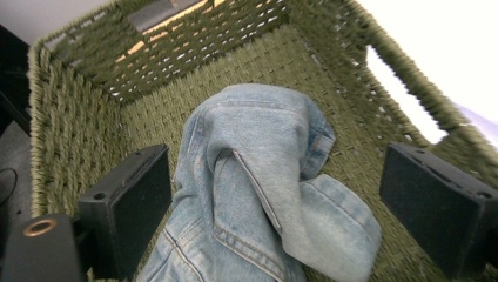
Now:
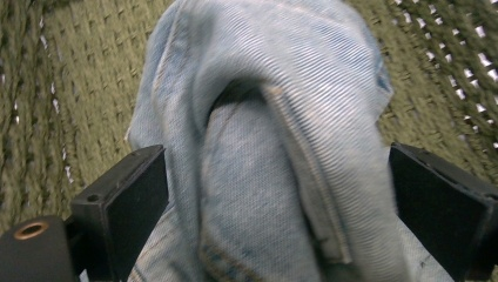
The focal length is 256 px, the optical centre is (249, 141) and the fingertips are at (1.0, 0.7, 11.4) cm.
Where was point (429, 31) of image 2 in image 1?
[356, 97]
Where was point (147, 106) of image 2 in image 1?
[184, 161]
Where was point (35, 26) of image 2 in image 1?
[116, 117]
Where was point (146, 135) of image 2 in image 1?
[184, 178]
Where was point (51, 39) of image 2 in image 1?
[124, 123]
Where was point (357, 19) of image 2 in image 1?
[298, 101]
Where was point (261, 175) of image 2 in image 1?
[239, 191]
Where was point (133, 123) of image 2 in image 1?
[177, 172]
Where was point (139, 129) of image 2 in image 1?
[180, 175]
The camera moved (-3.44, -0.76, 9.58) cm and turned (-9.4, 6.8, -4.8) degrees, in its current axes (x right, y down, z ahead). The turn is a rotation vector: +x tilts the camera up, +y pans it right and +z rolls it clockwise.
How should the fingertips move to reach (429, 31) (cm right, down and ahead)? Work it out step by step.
In image 1: (356, 97)
Lens distortion: small
Corrected for the turn = (356, 97) rotated by (9.4, -6.8, 4.8) degrees = (330, 63)
Disparity in x = 330 - 429 = -99 px
Pixels from centre = 330 - 249 = 81 px
Depth = (focal length * move right - pixels from centre * move ahead) / disparity = (256 * (-3.44) - 81 * 9.58) / (-99) = (-880.64 - 775.98) / (-99) = -1656.62 / (-99) = 16.7 cm
Right of the camera ≈ 11.9 cm
Down from the camera ≈ -7.3 cm
From the fingertips = (right, down, depth) - fingertips = (11.9, -7.3, 16.7) - (1.0, 0.7, 11.4) = (10.9, -8.0, 5.3) cm
Between the fingers? no
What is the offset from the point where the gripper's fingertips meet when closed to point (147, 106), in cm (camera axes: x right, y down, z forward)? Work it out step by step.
In image 1: (184, 161)
Lens distortion: small
Corrected for the turn = (184, 161) rotated by (9.4, -6.8, 4.8) degrees = (151, 112)
Disparity in y = 112 - 106 = 6 px, too small to triangulate
Depth by eye ≈ 12.9 cm
Right of the camera = (x - centre x) * depth / focal length = (147 - 249) * 12.9 / 256 = -5.1 cm
Down from the camera = (y - centre y) * depth / focal length = (106 - 141) * 12.9 / 256 = -1.8 cm
From the fingertips = (right, down, depth) - fingertips = (-5.1, -1.8, 12.9) - (1.0, 0.7, 11.4) = (-6.1, -2.5, 1.5) cm
Between the fingers? no
